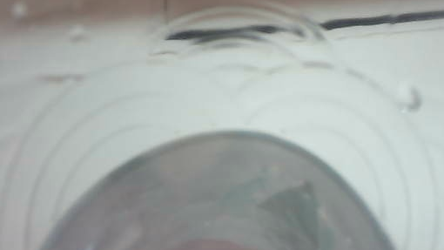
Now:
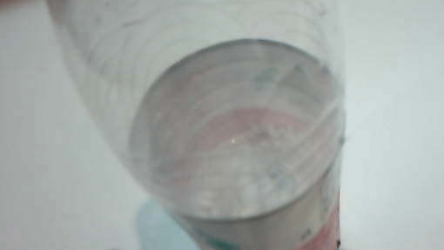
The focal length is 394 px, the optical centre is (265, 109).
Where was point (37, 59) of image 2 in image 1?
[12, 113]
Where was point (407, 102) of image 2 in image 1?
out of view
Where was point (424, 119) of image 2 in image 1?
out of view
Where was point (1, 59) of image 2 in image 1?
out of view
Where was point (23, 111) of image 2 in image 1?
out of view
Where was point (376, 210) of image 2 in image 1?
out of view
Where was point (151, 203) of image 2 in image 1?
out of view
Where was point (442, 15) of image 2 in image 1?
out of view
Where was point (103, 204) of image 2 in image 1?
out of view
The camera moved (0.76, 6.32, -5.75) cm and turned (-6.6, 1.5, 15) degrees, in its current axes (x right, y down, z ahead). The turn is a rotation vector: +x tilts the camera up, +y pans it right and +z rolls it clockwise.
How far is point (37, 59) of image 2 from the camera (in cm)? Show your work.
Match in image 1: (12, 113)
Lens distortion: small
With the camera's turn undone = (12, 113) rotated by (6.6, -1.5, -15) degrees = (2, 135)
Disparity in y = 135 − 59 = 76 px
Pixels from centre = 135 − 109 = 26 px
Depth = (focal length × move down − pixels from centre × move ahead) ÷ disparity = (394 × 6.32 − 26 × (-5.75)) ÷ 76 = (2490.08 − (-149.5)) ÷ 76 = 2639.58 ÷ 76 = 34.7 cm
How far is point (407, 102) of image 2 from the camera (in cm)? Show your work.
Match in image 1: out of view, so can't triangulate
Depth ≈ 26.4 cm
